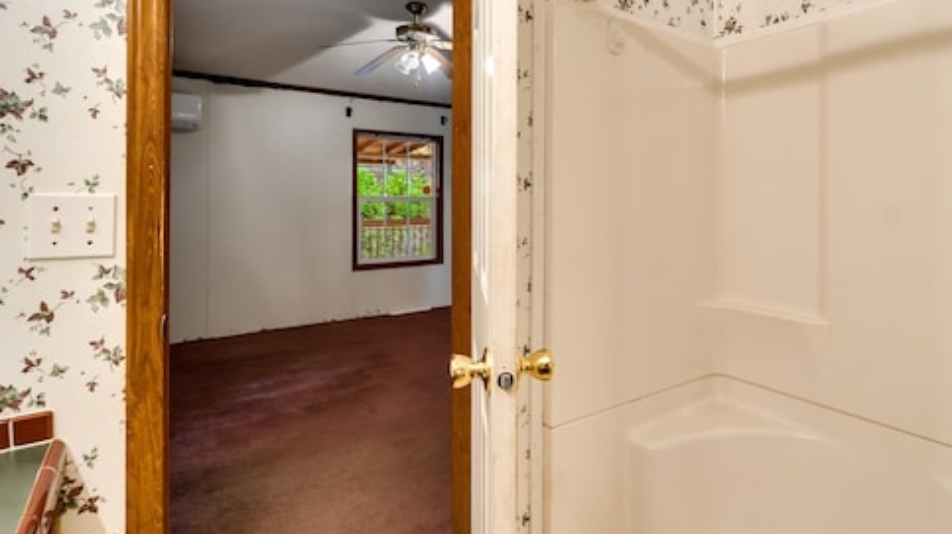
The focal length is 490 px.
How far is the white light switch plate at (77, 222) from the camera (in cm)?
85.3
